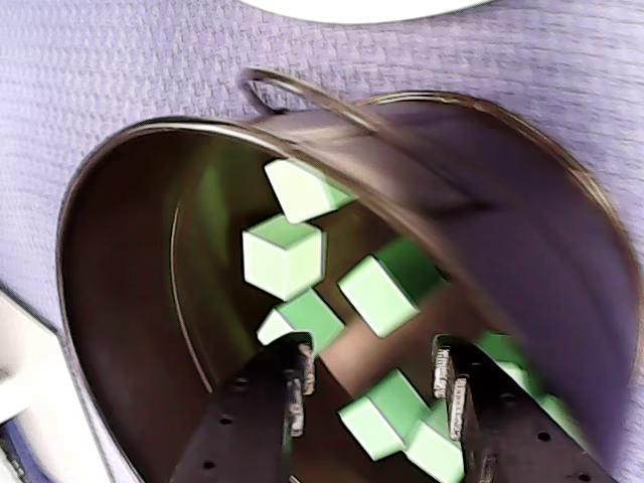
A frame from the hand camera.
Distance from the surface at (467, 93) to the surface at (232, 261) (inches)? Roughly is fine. 4
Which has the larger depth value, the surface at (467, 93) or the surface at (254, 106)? surface at (254, 106)
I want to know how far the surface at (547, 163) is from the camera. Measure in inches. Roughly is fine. 6
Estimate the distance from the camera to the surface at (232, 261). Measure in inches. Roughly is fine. 9
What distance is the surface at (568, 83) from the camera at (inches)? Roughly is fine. 6
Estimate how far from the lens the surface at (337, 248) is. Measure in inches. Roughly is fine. 8
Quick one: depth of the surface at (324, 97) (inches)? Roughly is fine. 8
